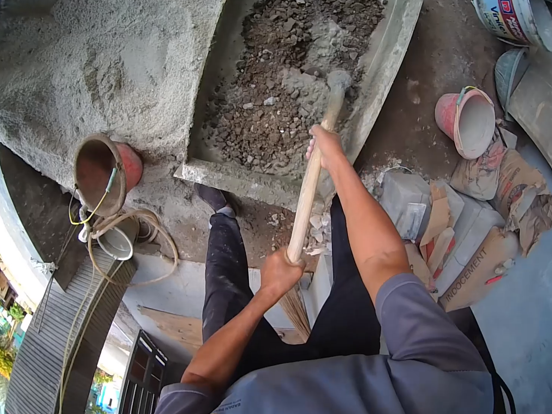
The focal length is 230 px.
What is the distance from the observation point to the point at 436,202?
0.745 metres

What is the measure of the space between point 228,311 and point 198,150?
50.3 cm

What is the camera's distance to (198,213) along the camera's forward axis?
1083 millimetres

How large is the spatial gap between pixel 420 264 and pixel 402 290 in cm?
72.8

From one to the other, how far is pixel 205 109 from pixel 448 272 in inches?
54.72

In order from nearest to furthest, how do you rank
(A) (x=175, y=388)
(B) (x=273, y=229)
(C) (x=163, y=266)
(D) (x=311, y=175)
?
(A) (x=175, y=388), (D) (x=311, y=175), (B) (x=273, y=229), (C) (x=163, y=266)

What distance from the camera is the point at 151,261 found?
1.314 m

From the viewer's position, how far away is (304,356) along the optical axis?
42.5 centimetres

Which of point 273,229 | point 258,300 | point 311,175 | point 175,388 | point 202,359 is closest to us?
point 175,388

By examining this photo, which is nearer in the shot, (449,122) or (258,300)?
(258,300)

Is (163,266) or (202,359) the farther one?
(163,266)

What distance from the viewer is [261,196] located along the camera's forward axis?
2.291 ft

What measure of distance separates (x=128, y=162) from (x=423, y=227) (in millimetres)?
1145

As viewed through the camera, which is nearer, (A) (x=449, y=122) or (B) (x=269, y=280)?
(B) (x=269, y=280)

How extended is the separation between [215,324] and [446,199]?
939mm

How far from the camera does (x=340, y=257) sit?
65.1 centimetres

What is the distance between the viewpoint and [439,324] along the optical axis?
0.628ft

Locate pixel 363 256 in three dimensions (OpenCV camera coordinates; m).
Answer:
(0.156, 0.088, 0.382)

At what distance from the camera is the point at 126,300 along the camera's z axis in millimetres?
1692

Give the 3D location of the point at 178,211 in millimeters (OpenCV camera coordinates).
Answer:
(-479, 21, 1069)

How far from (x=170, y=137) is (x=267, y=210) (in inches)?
22.12

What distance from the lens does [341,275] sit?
0.600m

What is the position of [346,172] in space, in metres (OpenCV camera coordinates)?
(0.149, -0.072, 0.467)
